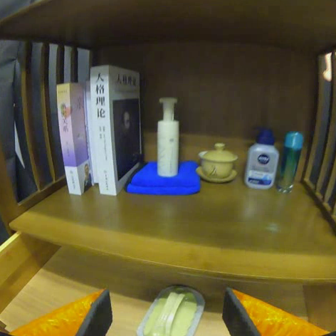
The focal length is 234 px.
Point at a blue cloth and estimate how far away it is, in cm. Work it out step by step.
Location: (166, 181)
Edges: (130, 179), (199, 177)
Size in the image = √((199 − 130)² + (179 − 177)²) = 69 px
Physical size ≈ 12.9 cm
Depth = focal length × physical size ÷ size in the image = 234 × 12.9 ÷ 69 = 43.7 cm
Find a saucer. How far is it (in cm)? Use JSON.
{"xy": [225, 180], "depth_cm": 45.6}
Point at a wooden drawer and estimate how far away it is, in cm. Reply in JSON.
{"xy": [16, 272], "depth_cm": 31.0}
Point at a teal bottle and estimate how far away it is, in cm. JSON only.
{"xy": [290, 159], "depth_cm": 40.4}
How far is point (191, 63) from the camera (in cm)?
42.8
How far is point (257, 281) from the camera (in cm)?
24.0
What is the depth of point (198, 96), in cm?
46.4
